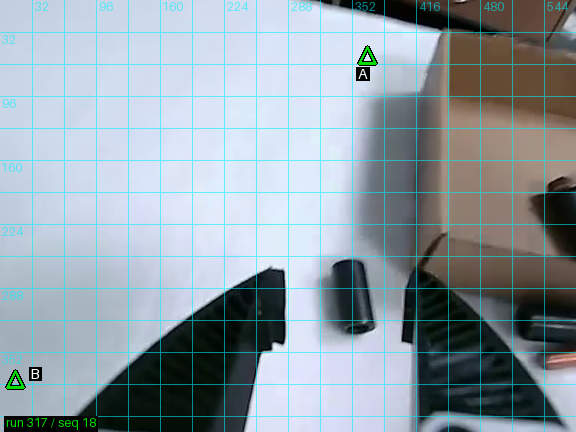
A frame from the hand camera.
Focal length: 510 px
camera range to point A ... 38 centimetres.
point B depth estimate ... 23 centimetres.
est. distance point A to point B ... 30 centimetres.
